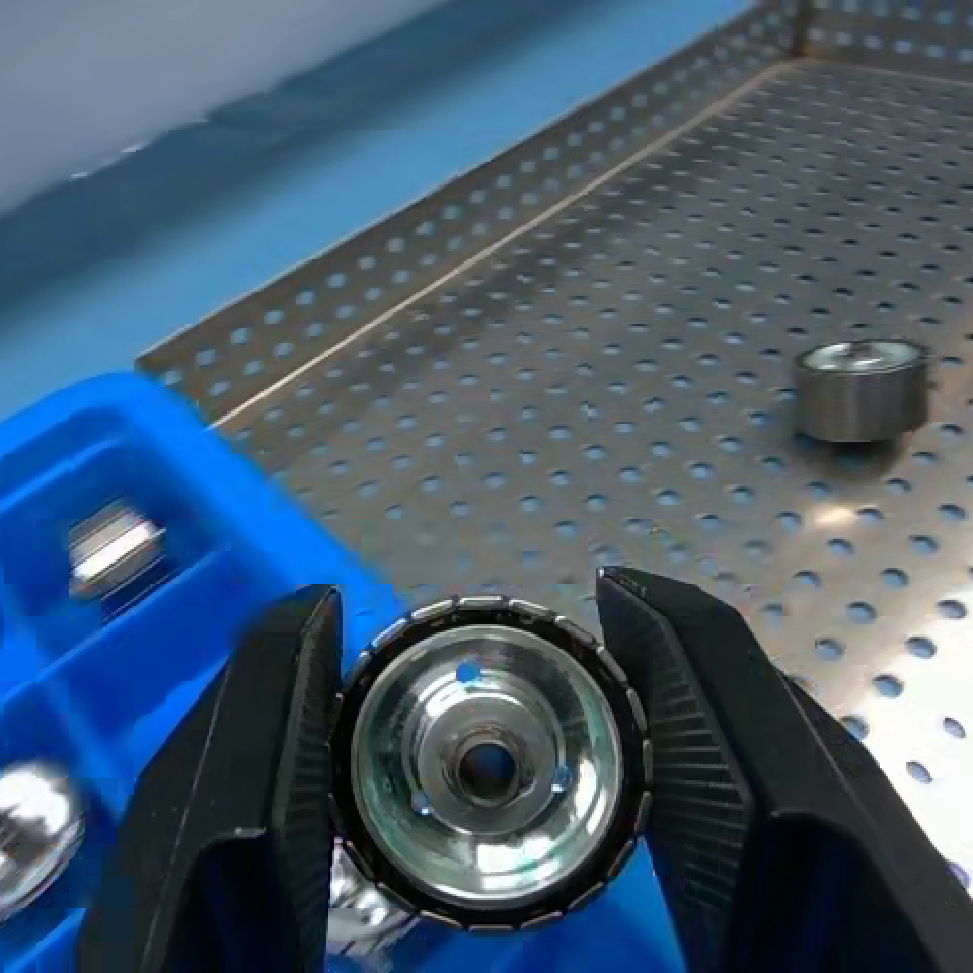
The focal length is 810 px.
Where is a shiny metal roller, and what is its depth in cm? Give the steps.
Pixel: (489, 767)
Edges: (490, 596), (490, 929)
Apparent span = 929 - 596 = 333 px
Actual span ≈ 3.3 cm
Depth = focal length × actual span / apparent span = 810 × 3.3 / 333 = 8.0 cm
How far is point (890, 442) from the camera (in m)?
0.264
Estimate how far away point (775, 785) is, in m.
0.061
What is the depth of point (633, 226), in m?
0.372
